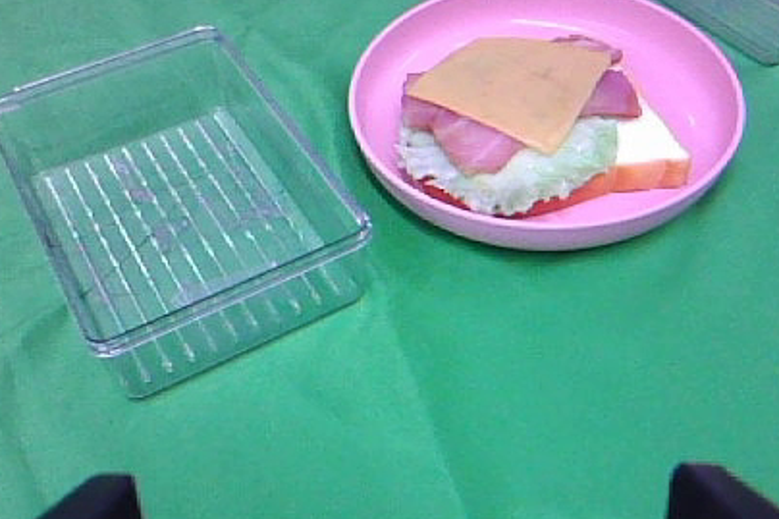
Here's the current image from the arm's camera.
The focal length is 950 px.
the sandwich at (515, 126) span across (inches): 5.5
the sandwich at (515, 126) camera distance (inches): 18.7
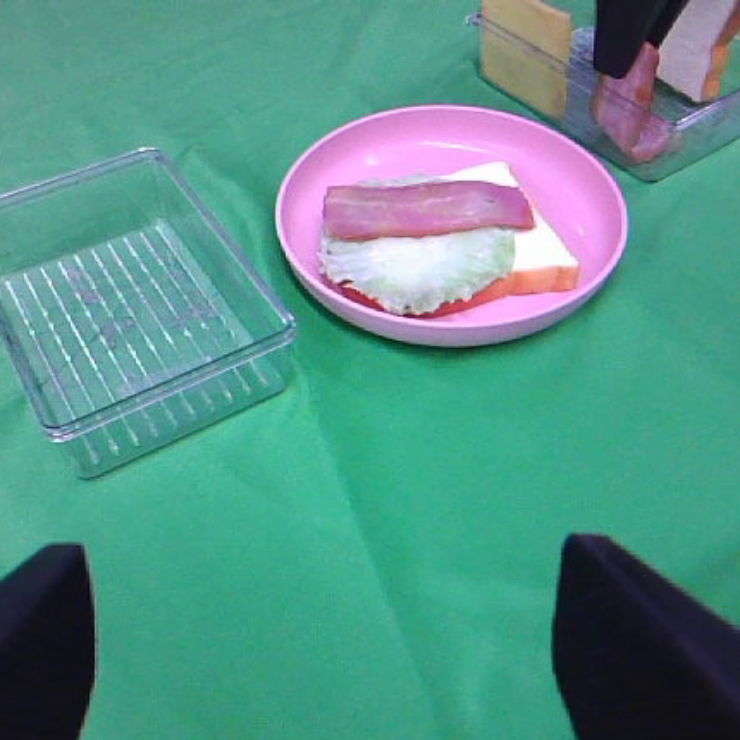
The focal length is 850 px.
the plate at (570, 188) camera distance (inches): 21.4
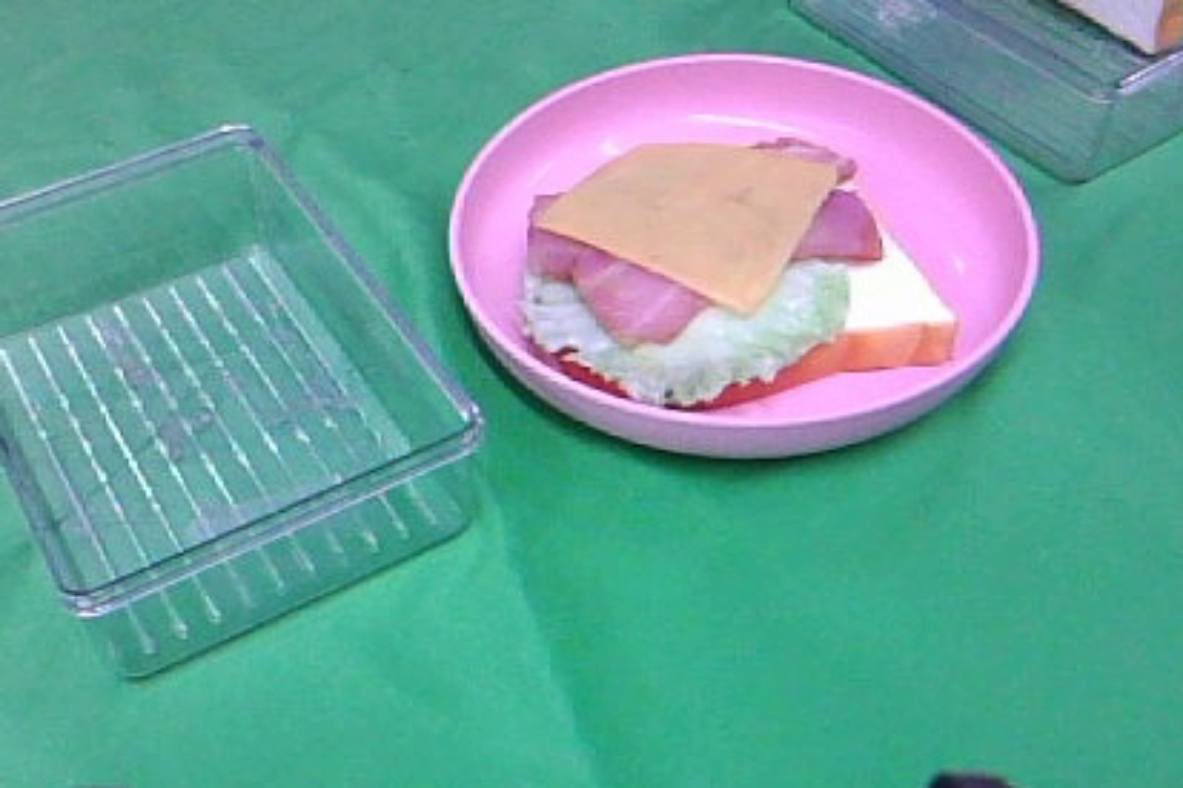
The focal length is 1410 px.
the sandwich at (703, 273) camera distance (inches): 18.7
